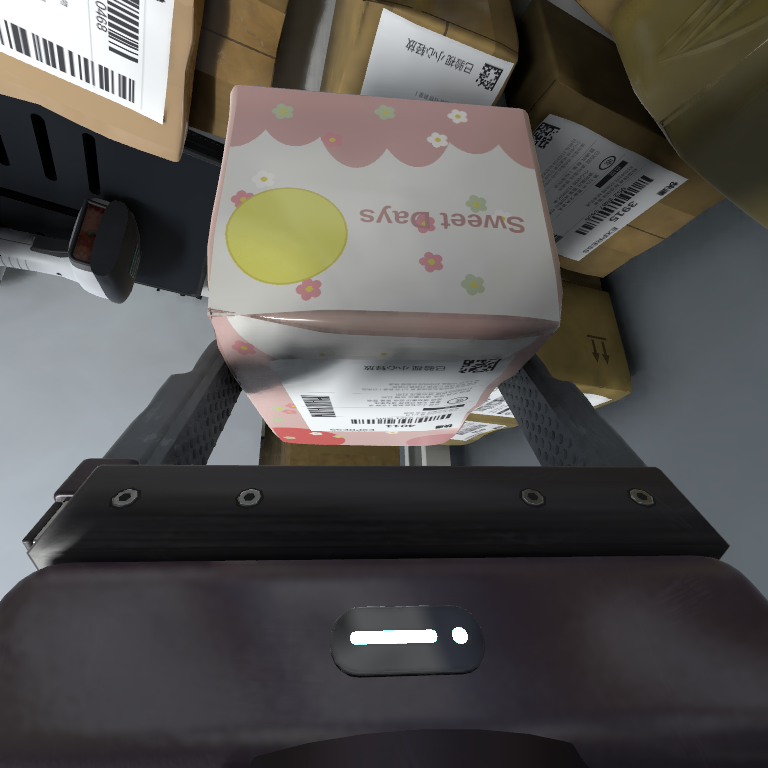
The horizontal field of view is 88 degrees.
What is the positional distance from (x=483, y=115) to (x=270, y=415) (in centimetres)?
14.2

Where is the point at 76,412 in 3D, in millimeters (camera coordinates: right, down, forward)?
(-1186, 110, 1540)

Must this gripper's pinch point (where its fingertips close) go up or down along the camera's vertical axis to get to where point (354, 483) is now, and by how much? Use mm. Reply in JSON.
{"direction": "down", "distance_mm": 27}

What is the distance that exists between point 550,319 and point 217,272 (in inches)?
3.62

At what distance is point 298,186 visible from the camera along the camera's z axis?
11.9 centimetres

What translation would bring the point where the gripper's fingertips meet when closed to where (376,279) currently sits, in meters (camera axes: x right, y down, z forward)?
(0.002, -0.020, -0.055)

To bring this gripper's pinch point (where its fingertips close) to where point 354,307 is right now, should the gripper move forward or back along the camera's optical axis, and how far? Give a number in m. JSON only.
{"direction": "back", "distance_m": 0.059}

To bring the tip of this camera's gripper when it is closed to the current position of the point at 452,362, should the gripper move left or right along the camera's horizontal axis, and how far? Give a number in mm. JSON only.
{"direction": "right", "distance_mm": 25}

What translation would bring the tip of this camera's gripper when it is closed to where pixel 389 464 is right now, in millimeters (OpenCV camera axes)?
(30, 391, 1732)

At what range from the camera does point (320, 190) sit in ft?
0.389

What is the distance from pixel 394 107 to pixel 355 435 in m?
0.146

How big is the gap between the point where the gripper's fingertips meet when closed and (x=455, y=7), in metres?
0.164

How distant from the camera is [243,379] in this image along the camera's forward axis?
5.44 inches

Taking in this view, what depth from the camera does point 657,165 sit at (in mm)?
254

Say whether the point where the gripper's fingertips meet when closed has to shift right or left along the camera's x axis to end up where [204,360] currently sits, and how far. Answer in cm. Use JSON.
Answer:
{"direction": "left", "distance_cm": 5.8}

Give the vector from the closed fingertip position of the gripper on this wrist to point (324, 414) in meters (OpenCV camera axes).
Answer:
(-0.022, 0.022, 0.012)

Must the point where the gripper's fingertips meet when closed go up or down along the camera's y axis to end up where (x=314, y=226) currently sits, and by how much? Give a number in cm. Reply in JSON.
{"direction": "up", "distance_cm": 3.6}

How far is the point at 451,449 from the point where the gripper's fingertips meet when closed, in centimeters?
48.8

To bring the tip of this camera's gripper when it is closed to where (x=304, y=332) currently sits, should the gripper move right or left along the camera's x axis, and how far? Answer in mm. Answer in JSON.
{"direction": "left", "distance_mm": 18}

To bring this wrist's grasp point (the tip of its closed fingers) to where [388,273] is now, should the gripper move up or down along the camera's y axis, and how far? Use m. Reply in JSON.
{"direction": "up", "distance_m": 0.022}
